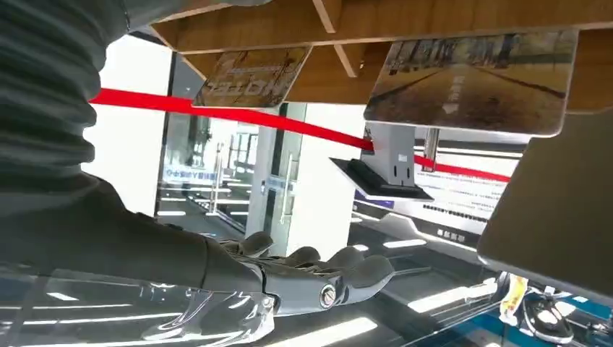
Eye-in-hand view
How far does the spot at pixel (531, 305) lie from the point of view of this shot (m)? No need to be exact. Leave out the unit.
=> 1.7
